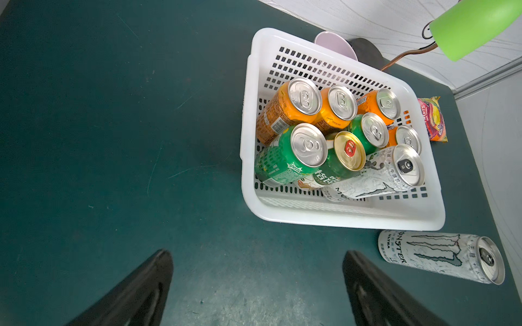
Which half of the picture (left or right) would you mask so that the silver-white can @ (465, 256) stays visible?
left
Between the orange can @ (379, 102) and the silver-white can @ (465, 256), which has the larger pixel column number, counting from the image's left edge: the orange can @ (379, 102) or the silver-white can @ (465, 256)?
the silver-white can
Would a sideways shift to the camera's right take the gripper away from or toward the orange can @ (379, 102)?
toward
